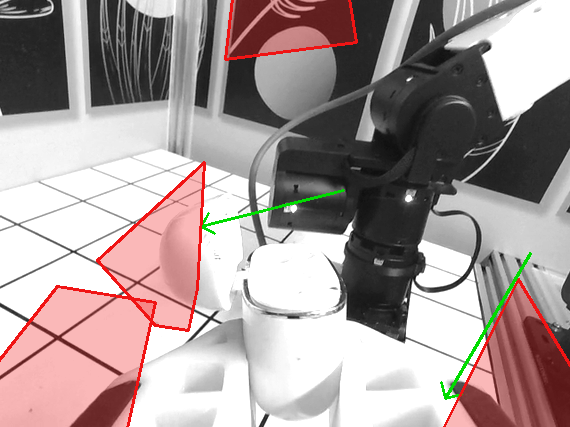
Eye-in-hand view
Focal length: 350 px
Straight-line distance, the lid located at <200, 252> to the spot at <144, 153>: 0.785 metres.
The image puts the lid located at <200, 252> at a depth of 0.067 metres.
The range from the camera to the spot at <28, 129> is 0.533 metres.
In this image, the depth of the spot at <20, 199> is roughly 0.513 metres.
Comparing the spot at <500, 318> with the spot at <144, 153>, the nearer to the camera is the spot at <500, 318>.
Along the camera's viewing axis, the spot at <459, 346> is 0.413 metres out.
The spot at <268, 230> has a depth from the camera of 0.575 metres.
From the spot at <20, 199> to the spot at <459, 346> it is 0.628 metres.
